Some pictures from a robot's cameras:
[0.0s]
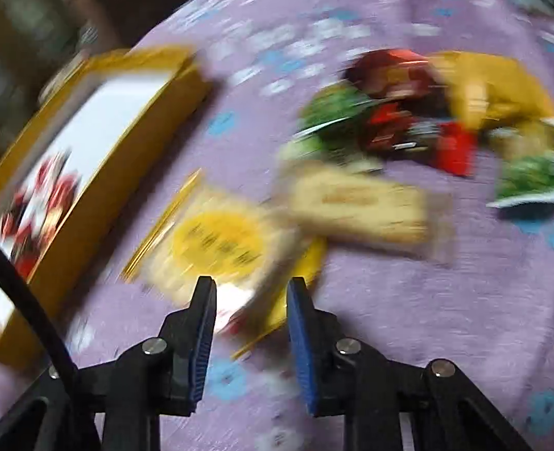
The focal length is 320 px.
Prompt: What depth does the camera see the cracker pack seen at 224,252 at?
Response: 142 mm.

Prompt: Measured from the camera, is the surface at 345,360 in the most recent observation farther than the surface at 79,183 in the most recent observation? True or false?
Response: False.

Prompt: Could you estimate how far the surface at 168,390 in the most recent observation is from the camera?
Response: 67 mm.

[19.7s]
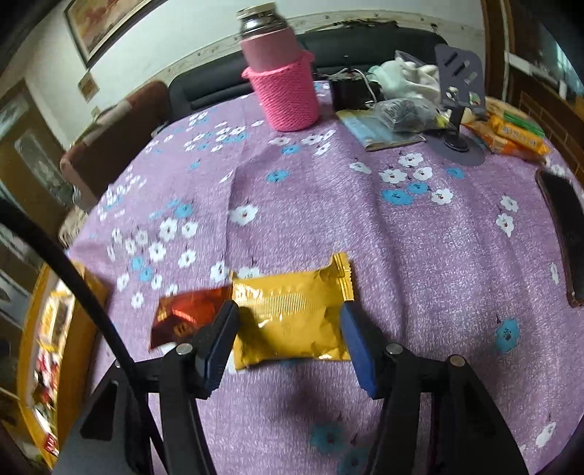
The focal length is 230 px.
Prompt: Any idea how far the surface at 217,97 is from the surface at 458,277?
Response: 1398 mm.

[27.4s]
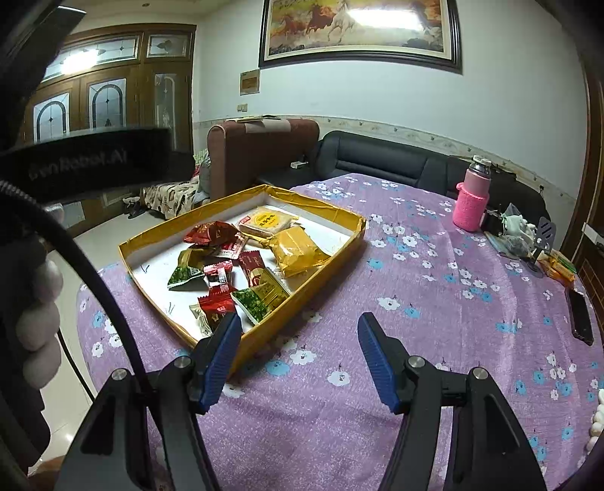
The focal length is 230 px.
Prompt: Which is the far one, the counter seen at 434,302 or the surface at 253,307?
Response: The counter seen at 434,302.

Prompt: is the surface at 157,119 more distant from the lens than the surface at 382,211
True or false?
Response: True.

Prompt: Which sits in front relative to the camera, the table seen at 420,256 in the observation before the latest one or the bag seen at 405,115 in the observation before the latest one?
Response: The table.

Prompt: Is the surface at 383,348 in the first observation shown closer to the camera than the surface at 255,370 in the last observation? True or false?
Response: True.

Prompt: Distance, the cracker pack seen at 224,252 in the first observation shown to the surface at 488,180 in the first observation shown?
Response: 141 mm.

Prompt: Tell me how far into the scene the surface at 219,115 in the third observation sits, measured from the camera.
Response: 2388 mm.

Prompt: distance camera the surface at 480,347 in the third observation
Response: 193 mm.

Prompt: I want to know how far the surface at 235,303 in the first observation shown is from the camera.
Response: 129 mm.

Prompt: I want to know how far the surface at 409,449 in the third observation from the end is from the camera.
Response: 97 mm.

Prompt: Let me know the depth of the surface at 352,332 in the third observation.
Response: 222 mm.

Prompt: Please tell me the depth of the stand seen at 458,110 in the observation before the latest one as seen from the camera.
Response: 158 mm.

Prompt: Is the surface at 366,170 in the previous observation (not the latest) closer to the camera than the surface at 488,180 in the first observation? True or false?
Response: False.

